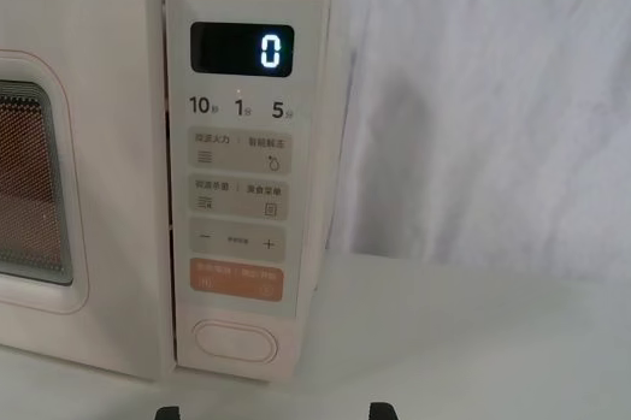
the button at [224, 339] measured length	0.056 m
